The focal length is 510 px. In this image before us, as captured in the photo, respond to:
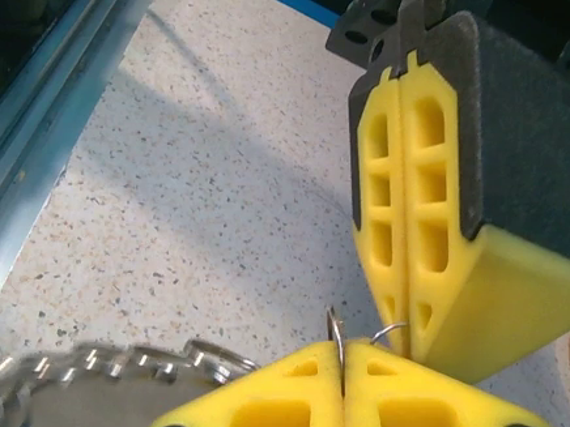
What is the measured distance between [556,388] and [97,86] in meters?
0.42

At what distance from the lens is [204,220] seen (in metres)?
0.33

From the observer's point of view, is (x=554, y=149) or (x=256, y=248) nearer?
(x=554, y=149)

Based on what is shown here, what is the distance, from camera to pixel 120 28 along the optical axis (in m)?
0.42

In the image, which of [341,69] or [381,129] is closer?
[381,129]

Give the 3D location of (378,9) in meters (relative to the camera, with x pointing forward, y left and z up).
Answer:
(0.121, -0.023, 0.050)

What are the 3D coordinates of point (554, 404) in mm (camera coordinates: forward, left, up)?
(382, -207, -147)

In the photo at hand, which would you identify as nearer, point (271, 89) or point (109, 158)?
point (109, 158)

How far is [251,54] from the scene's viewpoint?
1.582 feet

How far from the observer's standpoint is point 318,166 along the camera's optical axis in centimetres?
42.5

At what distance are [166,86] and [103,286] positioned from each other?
0.18m

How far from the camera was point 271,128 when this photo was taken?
1.399ft

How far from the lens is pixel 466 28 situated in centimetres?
8.1

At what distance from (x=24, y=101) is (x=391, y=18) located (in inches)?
11.20

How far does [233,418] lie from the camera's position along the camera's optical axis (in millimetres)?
70

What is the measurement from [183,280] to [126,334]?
46mm

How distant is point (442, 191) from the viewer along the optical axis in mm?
96

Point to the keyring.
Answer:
(47, 417)
